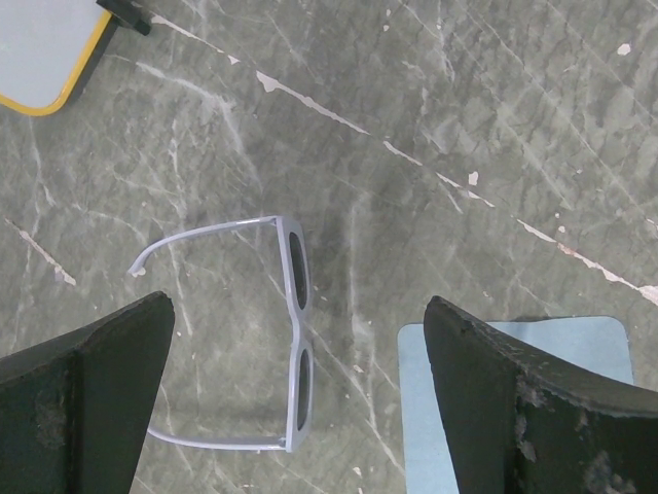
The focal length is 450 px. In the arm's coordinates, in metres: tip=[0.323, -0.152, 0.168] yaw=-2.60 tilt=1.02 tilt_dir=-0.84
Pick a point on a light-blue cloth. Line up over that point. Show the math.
Light-blue cloth: at (586, 340)
Spot straight below the gripper: (373, 300)
Offset right in the picture ≈ 0.125 m
Offset up in the picture ≈ -0.021 m
Picture right, in the arm's axes = (cos(yaw), sin(yaw)) = (cos(-2.60), sin(-2.60)) = (-0.857, -0.516)
Picture up, in the arm's axes = (-sin(yaw), cos(yaw)) = (0.516, -0.857)
Move = offset right × picture right + offset up × picture up = 0.125 × (-0.857, -0.516) + (-0.021) × (0.516, -0.857) = (-0.118, -0.047) m
New position = tip + move = (0.323, -0.152) + (-0.118, -0.047) = (0.205, -0.199) m
Length of the move = √((-0.118)² + (-0.047)²) = 0.127 m
Lined up to begin with (within 0.02 m)? 0.127 ≥ 0.02, so no
